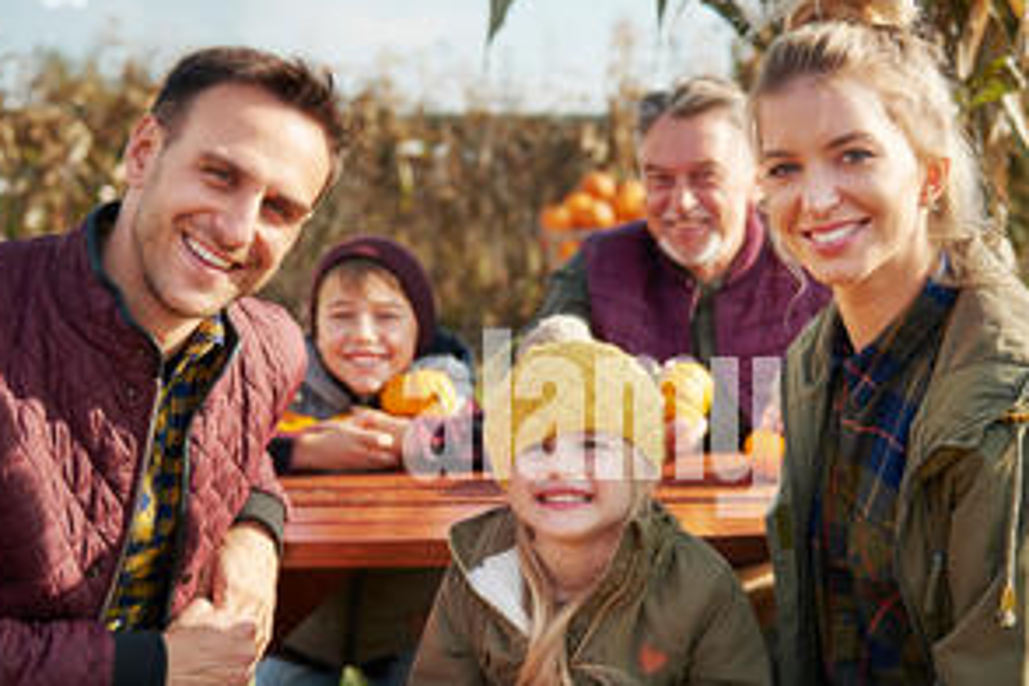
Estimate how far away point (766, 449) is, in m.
2.730
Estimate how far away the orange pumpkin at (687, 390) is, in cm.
282.6
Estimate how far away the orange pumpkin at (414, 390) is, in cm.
302.3
